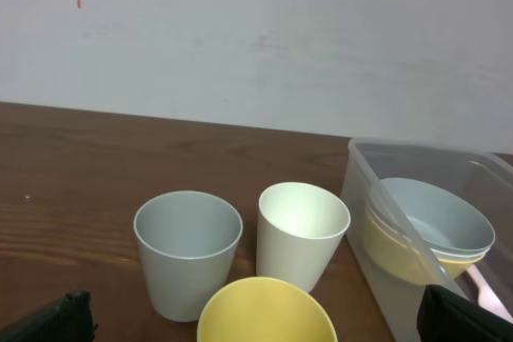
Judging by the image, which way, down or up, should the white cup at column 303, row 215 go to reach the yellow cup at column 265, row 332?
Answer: down
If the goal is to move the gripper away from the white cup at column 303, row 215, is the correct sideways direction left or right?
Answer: left
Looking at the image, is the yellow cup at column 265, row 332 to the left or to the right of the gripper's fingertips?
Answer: right
